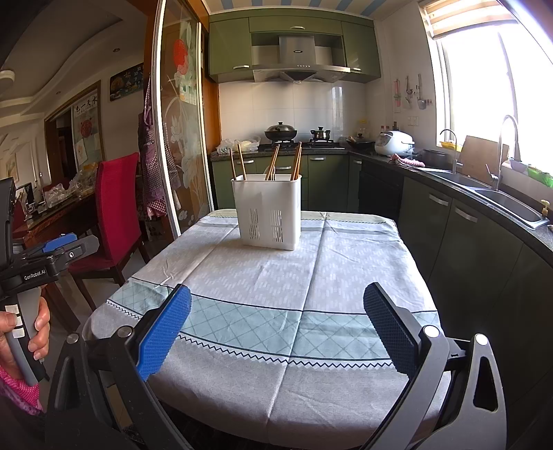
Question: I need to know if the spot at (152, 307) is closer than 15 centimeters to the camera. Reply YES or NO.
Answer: NO

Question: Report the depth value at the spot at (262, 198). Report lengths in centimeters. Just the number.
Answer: 43.8

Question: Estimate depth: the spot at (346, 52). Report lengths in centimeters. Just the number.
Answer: 150.9

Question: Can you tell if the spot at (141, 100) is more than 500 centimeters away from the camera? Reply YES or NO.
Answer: NO

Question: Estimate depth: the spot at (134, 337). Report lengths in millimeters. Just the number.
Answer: 64

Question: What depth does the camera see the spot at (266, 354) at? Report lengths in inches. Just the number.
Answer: 9.6

